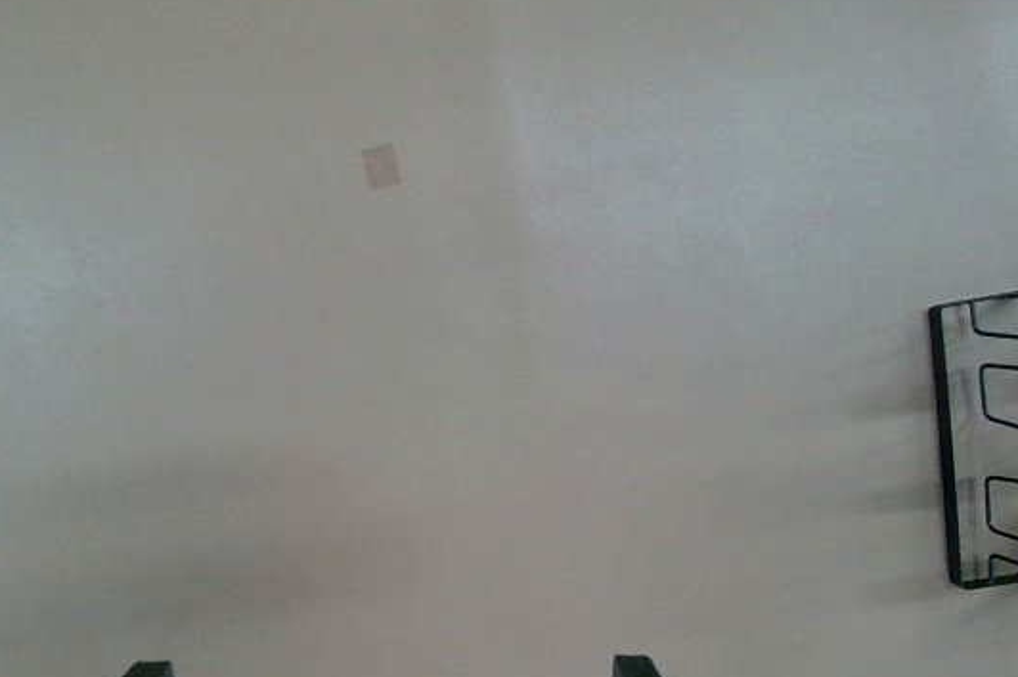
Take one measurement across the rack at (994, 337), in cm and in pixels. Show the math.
Physical span ≈ 22.8 cm
Opposite edges: (989, 298), (1004, 584)
Span in the image = √((1004 - 989)² + (584 - 298)²) = 286 px
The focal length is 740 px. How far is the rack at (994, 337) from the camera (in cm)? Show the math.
Distance from the camera = focal length · physical span / span in the image = 740 · 22.8 / 286 = 59.0 cm
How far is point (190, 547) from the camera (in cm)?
57.6
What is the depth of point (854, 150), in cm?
55.0
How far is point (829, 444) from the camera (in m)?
0.575
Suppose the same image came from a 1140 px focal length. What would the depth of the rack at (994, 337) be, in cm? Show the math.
Distance from the camera = focal length · physical span / span in the image = 1140 · 22.8 / 286 = 90.9 cm
